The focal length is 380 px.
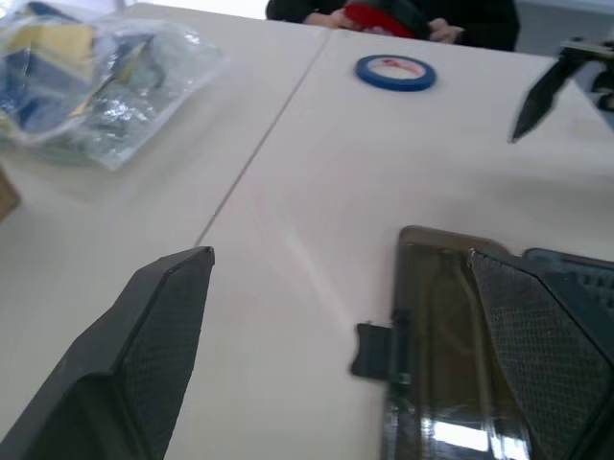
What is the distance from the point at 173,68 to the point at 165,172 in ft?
0.535

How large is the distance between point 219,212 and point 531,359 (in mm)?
245

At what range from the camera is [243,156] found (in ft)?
1.135

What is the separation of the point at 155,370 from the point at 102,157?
31.3 cm

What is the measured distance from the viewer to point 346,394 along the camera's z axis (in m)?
0.189

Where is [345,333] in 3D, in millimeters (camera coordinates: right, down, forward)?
(22, 57, 213)

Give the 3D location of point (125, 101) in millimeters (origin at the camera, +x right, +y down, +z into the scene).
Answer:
(-173, -124, 358)

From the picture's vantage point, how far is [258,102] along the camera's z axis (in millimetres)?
424

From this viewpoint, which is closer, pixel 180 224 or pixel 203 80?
pixel 180 224

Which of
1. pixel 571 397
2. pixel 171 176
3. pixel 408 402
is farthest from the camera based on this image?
pixel 171 176

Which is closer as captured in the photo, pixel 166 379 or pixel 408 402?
pixel 166 379

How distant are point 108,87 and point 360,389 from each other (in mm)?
341

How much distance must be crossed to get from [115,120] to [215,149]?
3.67 inches

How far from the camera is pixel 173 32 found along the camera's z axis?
424 mm

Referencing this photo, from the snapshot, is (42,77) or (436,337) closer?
(436,337)

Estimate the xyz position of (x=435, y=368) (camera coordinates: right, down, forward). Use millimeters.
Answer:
(65, 70, 193)

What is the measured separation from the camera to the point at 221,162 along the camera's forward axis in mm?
338

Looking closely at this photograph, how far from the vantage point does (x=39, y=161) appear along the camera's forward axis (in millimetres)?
326

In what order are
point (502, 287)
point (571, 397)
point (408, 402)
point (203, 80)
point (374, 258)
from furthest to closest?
point (203, 80) > point (374, 258) > point (408, 402) > point (502, 287) > point (571, 397)

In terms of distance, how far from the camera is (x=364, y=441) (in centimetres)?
17.3

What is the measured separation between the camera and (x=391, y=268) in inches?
9.77

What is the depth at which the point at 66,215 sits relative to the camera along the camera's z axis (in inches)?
11.09

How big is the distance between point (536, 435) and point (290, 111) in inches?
15.19
